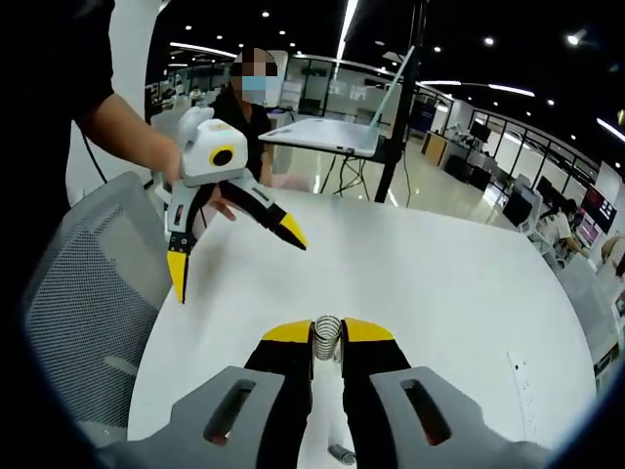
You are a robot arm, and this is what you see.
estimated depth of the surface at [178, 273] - 16 centimeters
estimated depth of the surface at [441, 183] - 359 centimeters
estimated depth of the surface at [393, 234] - 45 centimeters
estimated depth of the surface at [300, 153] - 308 centimeters
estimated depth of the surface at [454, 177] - 407 centimeters
